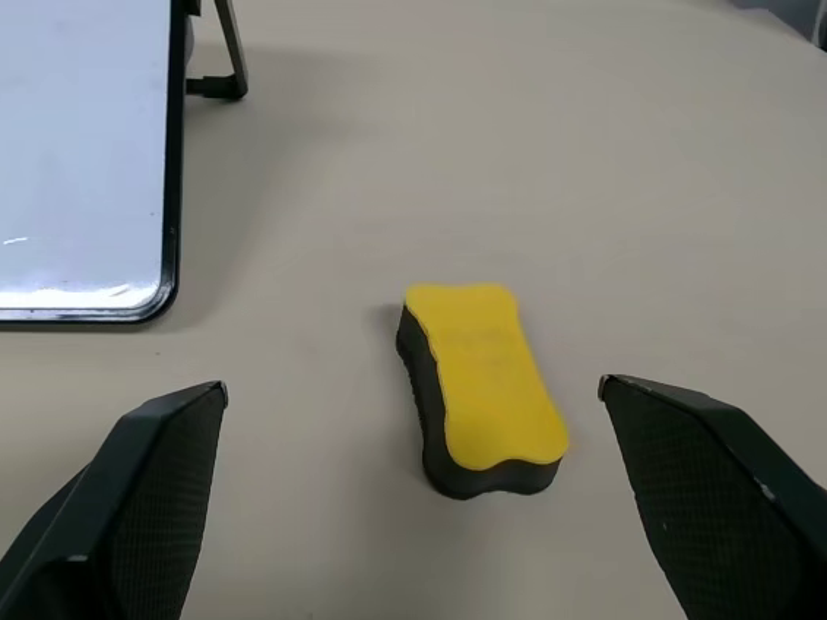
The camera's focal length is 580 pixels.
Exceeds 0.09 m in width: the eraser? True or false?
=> false
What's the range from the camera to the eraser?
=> About 0.162 m from the camera.
